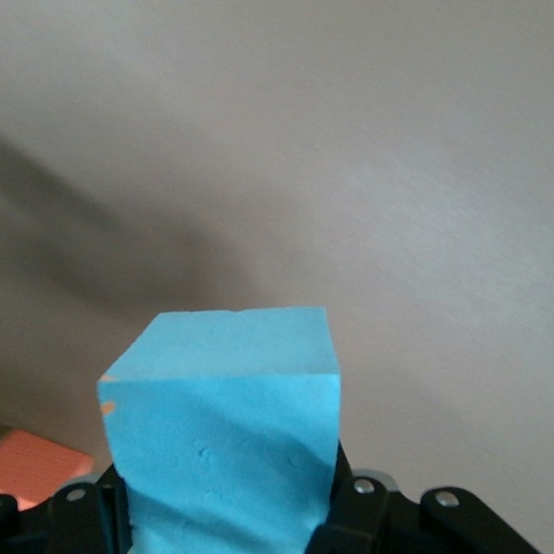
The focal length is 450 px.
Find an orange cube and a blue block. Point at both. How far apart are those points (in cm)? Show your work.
Orange cube: pixel (27, 466), depth: about 29.5 cm
Blue block: pixel (219, 401), depth: about 11.3 cm
Difference across the image: about 17.5 cm
Depth difference = 29.5 - 11.3 = 18.2 cm
Total distance = sqrt(difference across the image^2 + depth difference^2) = sqrt(17.5^2 + 18.2^2) = 25.2 cm
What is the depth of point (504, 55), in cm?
26.3
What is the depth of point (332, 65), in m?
0.27
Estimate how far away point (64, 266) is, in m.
0.30
